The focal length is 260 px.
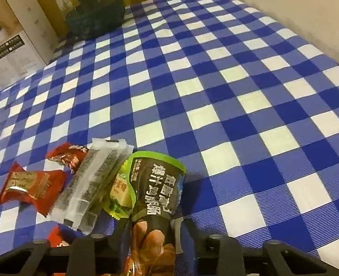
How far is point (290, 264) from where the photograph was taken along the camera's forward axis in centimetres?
7.5

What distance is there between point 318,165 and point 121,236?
16.4cm

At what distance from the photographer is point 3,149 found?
321 mm

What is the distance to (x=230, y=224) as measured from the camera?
0.573 ft

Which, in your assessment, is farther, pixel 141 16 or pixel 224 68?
pixel 141 16

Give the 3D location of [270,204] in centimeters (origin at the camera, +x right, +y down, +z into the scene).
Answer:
(7.4, 4.7, 17.7)

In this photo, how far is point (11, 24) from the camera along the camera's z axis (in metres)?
0.39

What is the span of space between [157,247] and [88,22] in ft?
1.52

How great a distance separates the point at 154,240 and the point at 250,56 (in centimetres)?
26.6

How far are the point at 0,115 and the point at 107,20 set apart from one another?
0.883 feet

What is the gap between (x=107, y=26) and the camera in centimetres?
48.1

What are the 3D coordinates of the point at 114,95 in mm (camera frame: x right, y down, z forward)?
(-69, -55, 327)

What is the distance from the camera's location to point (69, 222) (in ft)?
0.62

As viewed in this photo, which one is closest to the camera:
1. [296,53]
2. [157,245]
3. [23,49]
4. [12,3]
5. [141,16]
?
[157,245]

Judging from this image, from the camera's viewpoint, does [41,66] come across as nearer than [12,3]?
No

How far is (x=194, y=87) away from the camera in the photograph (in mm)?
295

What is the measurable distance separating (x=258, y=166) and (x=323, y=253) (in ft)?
0.29

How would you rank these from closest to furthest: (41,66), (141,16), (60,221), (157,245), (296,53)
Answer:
1. (157,245)
2. (60,221)
3. (296,53)
4. (41,66)
5. (141,16)

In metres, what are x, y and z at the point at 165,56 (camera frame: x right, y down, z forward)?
(-0.005, -0.114, 0.360)

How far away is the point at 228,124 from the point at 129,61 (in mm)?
205

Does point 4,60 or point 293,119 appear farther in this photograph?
point 4,60

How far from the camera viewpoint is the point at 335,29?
0.826 feet

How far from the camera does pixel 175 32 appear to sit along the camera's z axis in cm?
41.3
